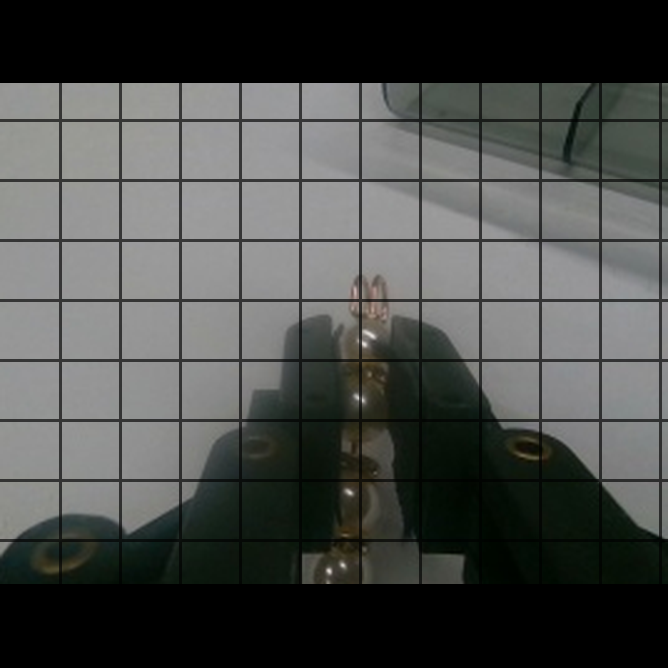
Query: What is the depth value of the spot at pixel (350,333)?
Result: The spot at pixel (350,333) is at a depth of 10.5 centimeters.
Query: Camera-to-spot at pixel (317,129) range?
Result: The scene depth at the spot at pixel (317,129) is 19.3 centimeters.
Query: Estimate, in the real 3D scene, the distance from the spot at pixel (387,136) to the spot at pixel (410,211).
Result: Going straight from the spot at pixel (387,136) to the spot at pixel (410,211) covers 3.8 centimeters.
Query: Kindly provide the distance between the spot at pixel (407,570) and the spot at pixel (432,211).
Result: A string stretched from the spot at pixel (407,570) to the spot at pixel (432,211) would measure 10.3 centimeters.
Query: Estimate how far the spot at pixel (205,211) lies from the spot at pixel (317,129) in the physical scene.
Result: In the real scene, the spot at pixel (317,129) and the spot at pixel (205,211) are separated by 5.2 centimeters, point to point.
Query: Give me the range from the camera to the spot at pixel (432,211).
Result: Seen from the camera, the spot at pixel (432,211) lies at a depth of 16.4 centimeters.
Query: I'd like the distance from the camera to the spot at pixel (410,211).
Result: The spot at pixel (410,211) lies at roughly 16.5 centimeters from the camera.
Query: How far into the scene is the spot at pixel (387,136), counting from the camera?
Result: Relative to the camera, the spot at pixel (387,136) sits at a depth of 18.7 centimeters.
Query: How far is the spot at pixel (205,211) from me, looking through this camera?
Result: The spot at pixel (205,211) appears at a camera distance of 17.5 centimeters.
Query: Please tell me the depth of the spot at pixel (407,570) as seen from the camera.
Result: From the look of it, the spot at pixel (407,570) is 10.3 centimeters from the camera.
